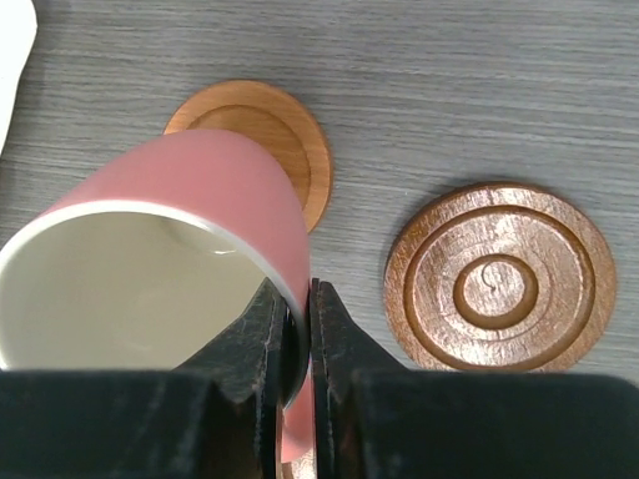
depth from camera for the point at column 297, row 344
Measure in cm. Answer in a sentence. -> Judging by eye, the point at column 297, row 344 is 13 cm from the camera.
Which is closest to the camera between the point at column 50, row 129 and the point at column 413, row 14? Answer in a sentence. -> Looking at the point at column 50, row 129 and the point at column 413, row 14, the camera sits closer to the point at column 413, row 14.
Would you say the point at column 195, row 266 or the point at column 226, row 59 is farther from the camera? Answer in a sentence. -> Of the pair the point at column 195, row 266 and the point at column 226, row 59, the one farther out is the point at column 226, row 59.
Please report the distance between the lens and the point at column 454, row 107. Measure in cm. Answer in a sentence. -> In camera coordinates, the point at column 454, row 107 has a depth of 23 cm.
